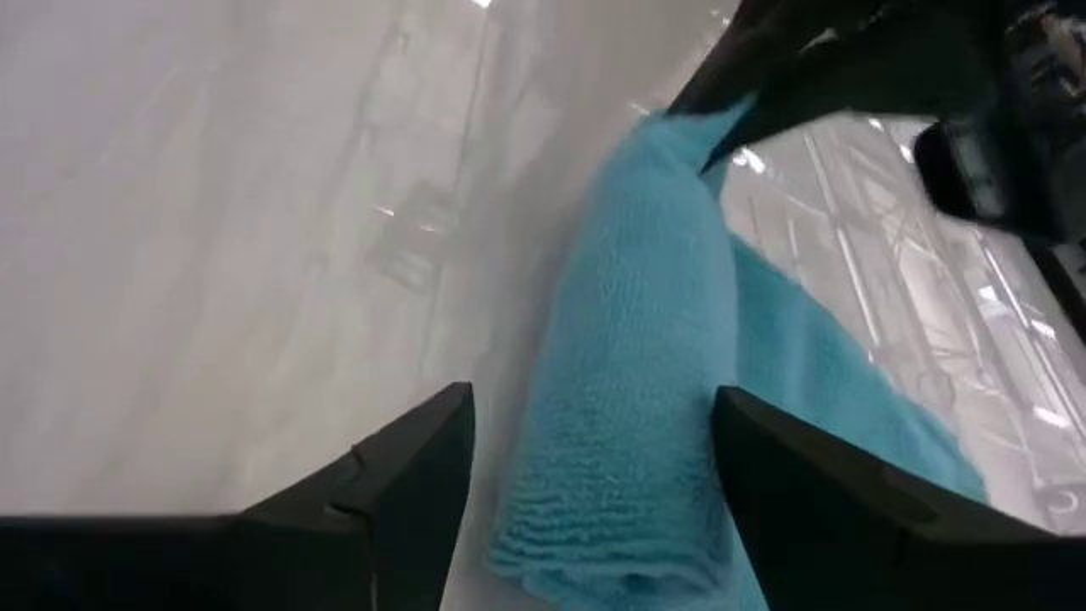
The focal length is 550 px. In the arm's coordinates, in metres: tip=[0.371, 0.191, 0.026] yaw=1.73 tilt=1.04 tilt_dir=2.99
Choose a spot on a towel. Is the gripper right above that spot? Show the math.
Towel: pixel (681, 321)
Where the gripper would land: (587, 407)
Gap right in the picture ≈ 0.020 m
Gap up in the picture ≈ 0.021 m
Picture right, in the arm's axes = (cos(yaw), sin(yaw)) = (cos(1.73), sin(1.73)) = (-0.159, 0.987)
Picture up, in the arm's axes = (-sin(yaw), cos(yaw)) = (-0.987, -0.159)
Move = gap right · picture right + gap up · picture up = 0.020 · (-0.159, 0.987) + 0.021 · (-0.987, -0.159) = (-0.024, 0.016) m
Target = tip + move = (0.371, 0.191) + (-0.024, 0.016) = (0.347, 0.207) m
Length of the move = √((-0.024)² + 0.016²) = 0.029 m
Lined up (within 0.02 m)? 0.029 ≥ 0.02, so no
